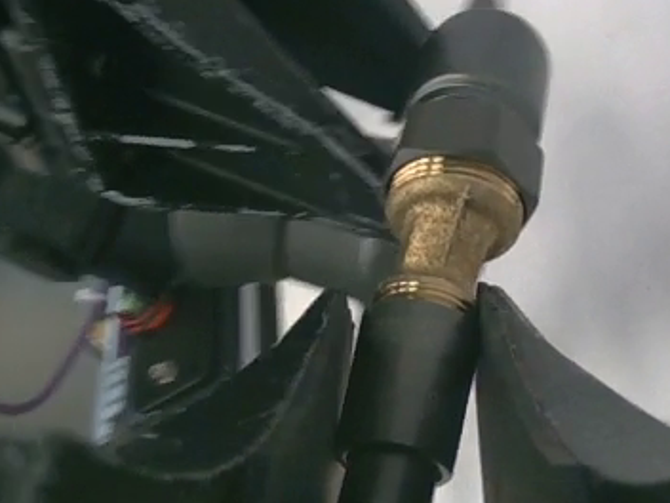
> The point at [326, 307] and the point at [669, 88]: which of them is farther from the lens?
The point at [669, 88] sits farther back.
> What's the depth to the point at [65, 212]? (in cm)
Maybe 41.9cm.
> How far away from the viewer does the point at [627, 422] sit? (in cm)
Depth: 8.0cm.
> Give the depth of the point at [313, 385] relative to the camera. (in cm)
Looks like 9.9cm.
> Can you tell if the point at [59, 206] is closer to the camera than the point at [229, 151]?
No
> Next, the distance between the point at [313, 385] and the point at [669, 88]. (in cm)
Approximately 27.8cm.
